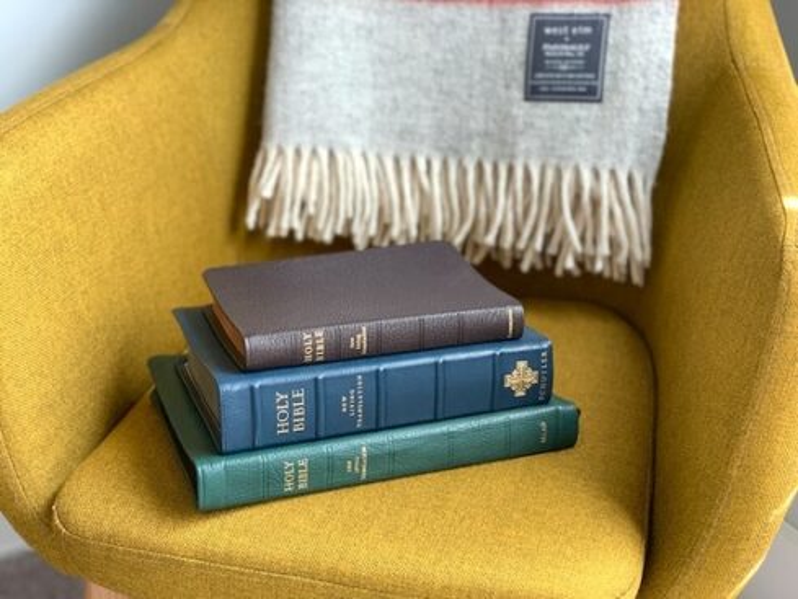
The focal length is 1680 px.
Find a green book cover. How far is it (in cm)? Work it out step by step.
Location: (353, 448)
Edges: (180, 454), (575, 441)
Size in the image = √((575 - 180)² + (454 - 441)²) = 395 px
Real size ≈ 23.9 cm
Depth = focal length · real size / size in the image = 1680 · 23.9 / 395 = 101.7 cm
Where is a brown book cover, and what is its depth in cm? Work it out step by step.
Location: (358, 307)
Edges: (208, 310), (514, 301)
Size in the image = √((514 - 208)² + (310 - 301)²) = 306 px
Real size ≈ 19.1 cm
Depth = focal length · real size / size in the image = 1680 · 19.1 / 306 = 104.9 cm
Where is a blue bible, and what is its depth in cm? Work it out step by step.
Location: (358, 387)
Edges: (195, 397), (550, 377)
Size in the image = √((550 - 195)² + (397 - 377)²) = 356 px
Real size ≈ 21.6 cm
Depth = focal length · real size / size in the image = 1680 · 21.6 / 356 = 101.9 cm
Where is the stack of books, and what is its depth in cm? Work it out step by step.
Location: (353, 374)
Edges: (154, 394), (552, 358)
Size in the image = √((552 - 154)² + (394 - 358)²) = 400 px
Real size ≈ 24.5 cm
Depth = focal length · real size / size in the image = 1680 · 24.5 / 400 = 102.9 cm
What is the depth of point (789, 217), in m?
0.934
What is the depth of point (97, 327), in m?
1.079
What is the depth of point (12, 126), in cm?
103.3
